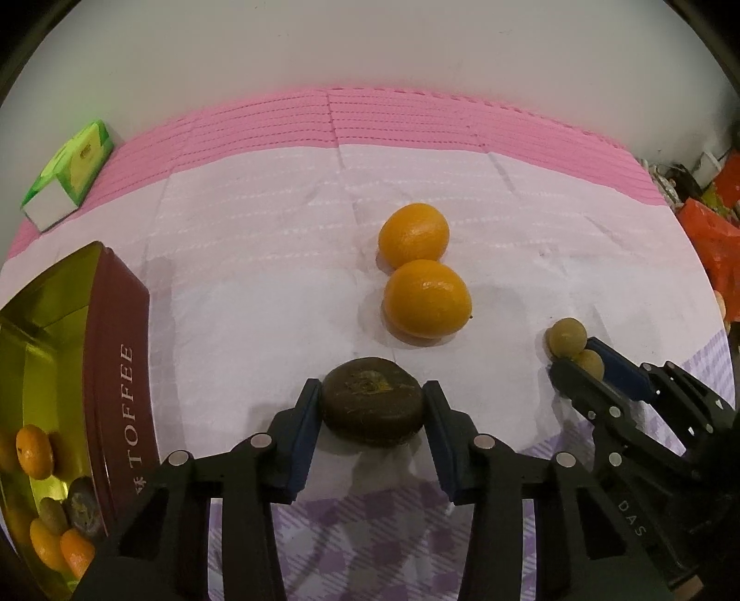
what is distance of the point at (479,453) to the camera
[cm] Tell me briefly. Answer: I'd say 7 cm.
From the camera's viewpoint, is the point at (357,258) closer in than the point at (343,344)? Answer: No.
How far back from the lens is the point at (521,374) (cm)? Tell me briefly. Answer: The camera is 14 cm from the point at (521,374).
